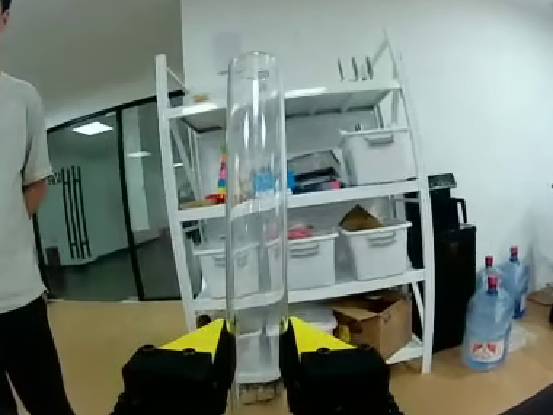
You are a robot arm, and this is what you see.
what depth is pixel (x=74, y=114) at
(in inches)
123.0
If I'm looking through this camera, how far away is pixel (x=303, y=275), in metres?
1.302
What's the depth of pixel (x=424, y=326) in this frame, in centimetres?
132.9
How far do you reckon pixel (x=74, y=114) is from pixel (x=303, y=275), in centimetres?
351.8
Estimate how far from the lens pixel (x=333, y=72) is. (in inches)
68.8
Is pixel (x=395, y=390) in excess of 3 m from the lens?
Nope.
